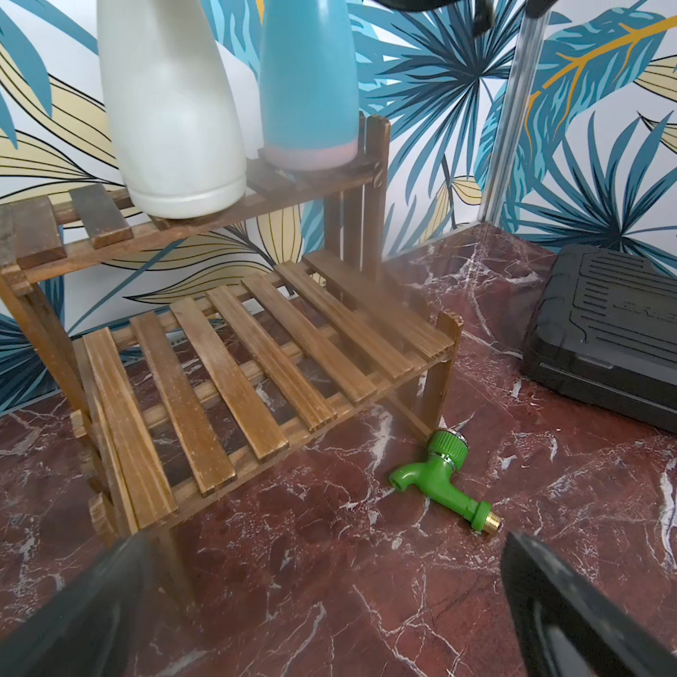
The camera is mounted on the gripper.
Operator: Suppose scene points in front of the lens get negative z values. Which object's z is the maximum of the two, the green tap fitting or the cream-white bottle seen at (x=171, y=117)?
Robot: the cream-white bottle
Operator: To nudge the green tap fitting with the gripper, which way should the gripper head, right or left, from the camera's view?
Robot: right
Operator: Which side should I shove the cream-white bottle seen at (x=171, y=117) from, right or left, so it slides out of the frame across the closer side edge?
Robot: right
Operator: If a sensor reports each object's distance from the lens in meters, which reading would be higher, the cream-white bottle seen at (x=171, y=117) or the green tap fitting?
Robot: the green tap fitting
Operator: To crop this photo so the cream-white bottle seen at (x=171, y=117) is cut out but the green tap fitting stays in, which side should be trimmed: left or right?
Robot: left
